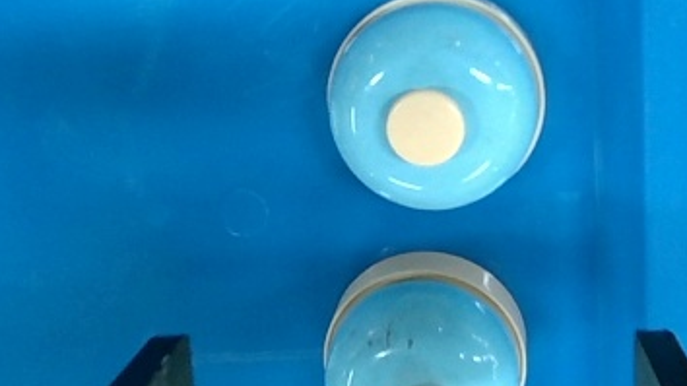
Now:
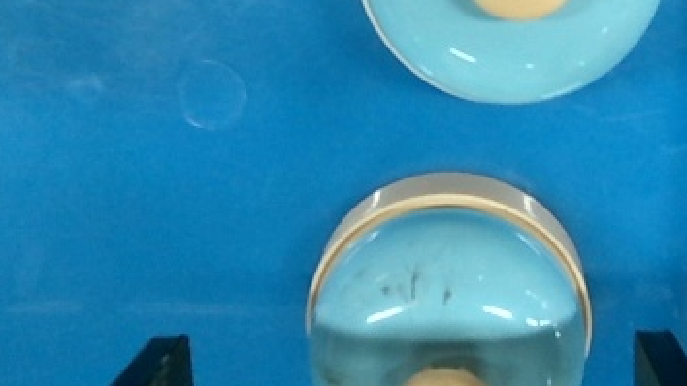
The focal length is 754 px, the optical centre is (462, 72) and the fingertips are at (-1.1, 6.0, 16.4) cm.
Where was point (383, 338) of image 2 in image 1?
[371, 375]
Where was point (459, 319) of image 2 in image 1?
[420, 359]
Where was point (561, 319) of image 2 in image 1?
[499, 353]
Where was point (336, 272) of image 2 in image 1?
[340, 330]
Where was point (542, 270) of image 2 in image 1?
[483, 319]
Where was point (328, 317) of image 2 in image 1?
[336, 362]
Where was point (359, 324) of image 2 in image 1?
[355, 367]
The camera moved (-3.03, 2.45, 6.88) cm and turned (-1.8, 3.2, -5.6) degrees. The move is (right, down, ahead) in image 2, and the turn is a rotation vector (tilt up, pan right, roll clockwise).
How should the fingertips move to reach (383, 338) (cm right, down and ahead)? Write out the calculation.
Match in image 1: (371, 375)
Lens distortion: small
Without the rotation = (371, 375) rotated by (1.8, -3.2, 5.6) degrees = (301, 338)
Parallax in x = 301 - 383 = -82 px
Pixels from centre = 301 - 462 = -161 px
Depth = (focal length * move right - pixels from centre * move ahead) / parallax = (754 * (-3.03) - (-161) * 6.88) / (-82) = (-2284.62 - (-1107.68)) / (-82) = -1176.94 / (-82) = 14.4 cm
Right of the camera = (x - centre x) * depth / focal length = (383 - 462) * 14.4 / 754 = -1.5 cm
Down from the camera = (y - centre y) * depth / focal length = (338 - 72) * 14.4 / 754 = 5.1 cm
Offset = (right, down, depth) - fingertips = (-1.5, 5.1, 14.4) - (-1.1, 6.0, 16.4) = (-0.4, -0.9, -2.0) cm
Between the fingers? maybe
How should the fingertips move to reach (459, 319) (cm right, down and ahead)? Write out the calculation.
Match in image 1: (420, 359)
Lens distortion: small
Without the rotation = (420, 359) rotated by (1.8, -3.2, 5.6) degrees = (352, 326)
Parallax in x = 352 - 459 = -107 px
Pixels from centre = 352 - 462 = -110 px
Depth = (focal length * move right - pixels from centre * move ahead) / parallax = (754 * (-3.03) - (-110) * 6.88) / (-107) = (-2284.62 - (-756.8)) / (-107) = -1527.82 / (-107) = 14.3 cm
Right of the camera = (x - centre x) * depth / focal length = (459 - 462) * 14.3 / 754 = -0.1 cm
Down from the camera = (y - centre y) * depth / focal length = (319 - 72) * 14.3 / 754 = 4.7 cm
Offset = (right, down, depth) - fingertips = (-0.1, 4.7, 14.3) - (-1.1, 6.0, 16.4) = (1.0, -1.3, -2.1) cm
Between the fingers? maybe
